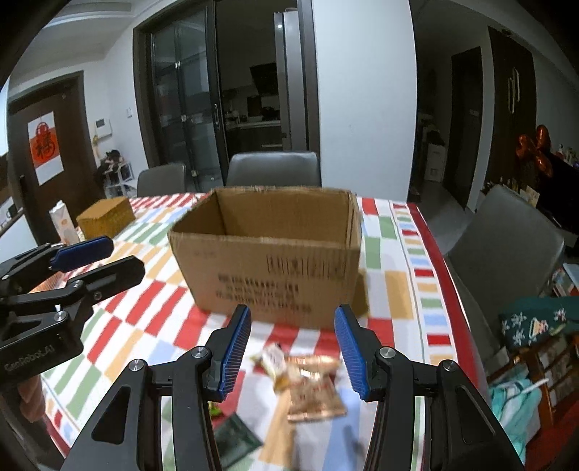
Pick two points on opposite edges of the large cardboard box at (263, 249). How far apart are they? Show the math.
True size ≈ 20.2 cm
Edges: (258, 320), (268, 188)
Apparent size = √((268 - 258)² + (320 - 188)²) = 132 px
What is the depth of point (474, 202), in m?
1.876
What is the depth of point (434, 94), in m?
2.334
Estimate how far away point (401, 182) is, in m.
1.281
